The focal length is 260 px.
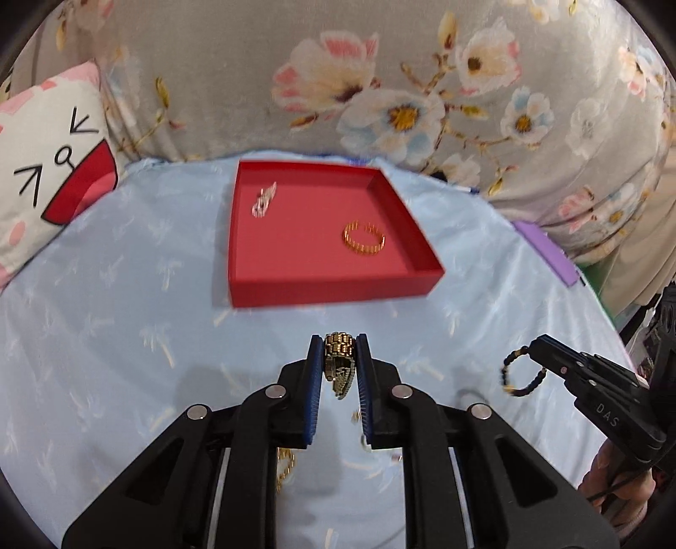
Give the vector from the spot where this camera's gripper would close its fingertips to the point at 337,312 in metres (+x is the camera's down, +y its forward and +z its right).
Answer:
(0.006, 0.147, -0.001)

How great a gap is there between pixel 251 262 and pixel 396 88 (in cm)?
40.5

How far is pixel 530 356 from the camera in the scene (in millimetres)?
160

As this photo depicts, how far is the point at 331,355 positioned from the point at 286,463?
0.423ft

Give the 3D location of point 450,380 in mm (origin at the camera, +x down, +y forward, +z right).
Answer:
(112, 241, 119)

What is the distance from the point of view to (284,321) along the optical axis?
0.255m

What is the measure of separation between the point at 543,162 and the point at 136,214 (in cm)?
89.8

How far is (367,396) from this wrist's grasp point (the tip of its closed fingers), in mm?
57

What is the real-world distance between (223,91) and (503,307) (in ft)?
1.966

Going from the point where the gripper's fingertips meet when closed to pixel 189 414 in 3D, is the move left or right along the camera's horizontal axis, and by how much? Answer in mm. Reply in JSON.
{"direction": "left", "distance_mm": 42}

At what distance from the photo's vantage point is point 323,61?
33.6 centimetres

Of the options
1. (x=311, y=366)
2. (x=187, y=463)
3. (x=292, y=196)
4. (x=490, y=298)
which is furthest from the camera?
(x=292, y=196)

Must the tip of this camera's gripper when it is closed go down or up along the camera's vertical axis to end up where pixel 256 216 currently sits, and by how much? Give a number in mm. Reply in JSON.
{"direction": "up", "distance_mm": 116}

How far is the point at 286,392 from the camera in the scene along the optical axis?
7.2 cm

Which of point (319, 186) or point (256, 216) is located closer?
point (256, 216)

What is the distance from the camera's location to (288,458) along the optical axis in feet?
0.527

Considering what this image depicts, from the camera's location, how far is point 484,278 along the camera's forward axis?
1.270ft

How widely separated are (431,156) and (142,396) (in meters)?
0.660

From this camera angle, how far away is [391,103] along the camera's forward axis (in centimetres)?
41.6

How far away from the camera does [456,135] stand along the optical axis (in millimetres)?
479

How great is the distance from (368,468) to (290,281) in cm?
17.8

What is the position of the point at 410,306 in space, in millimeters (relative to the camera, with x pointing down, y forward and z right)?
(39, 307, 87)

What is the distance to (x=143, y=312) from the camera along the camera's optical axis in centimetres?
21.4

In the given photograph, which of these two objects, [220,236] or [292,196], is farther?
[292,196]

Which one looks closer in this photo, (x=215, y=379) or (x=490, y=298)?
(x=215, y=379)

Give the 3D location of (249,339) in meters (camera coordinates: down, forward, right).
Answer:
(0.062, 0.231, -0.084)

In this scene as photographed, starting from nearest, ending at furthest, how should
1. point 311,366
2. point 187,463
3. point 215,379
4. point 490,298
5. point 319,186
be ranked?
point 187,463 → point 311,366 → point 215,379 → point 490,298 → point 319,186
